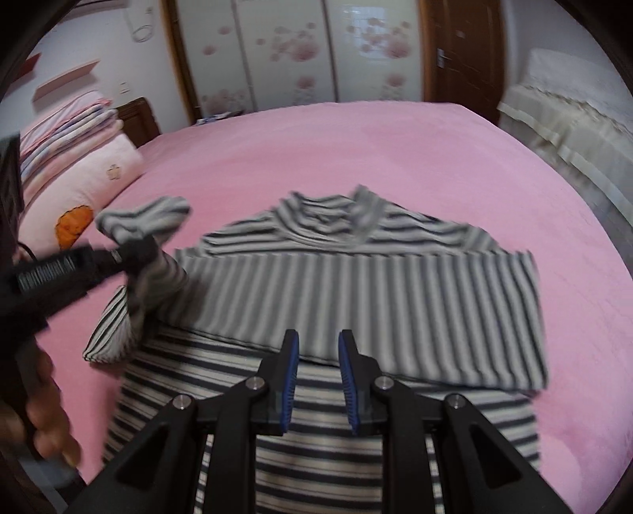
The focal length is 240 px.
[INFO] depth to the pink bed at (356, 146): 20.1 inches.
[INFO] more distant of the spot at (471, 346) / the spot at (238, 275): The spot at (238, 275).
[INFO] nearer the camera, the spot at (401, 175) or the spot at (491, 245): The spot at (491, 245).
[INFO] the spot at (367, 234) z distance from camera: 10.9 inches.
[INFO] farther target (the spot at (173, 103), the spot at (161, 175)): The spot at (173, 103).
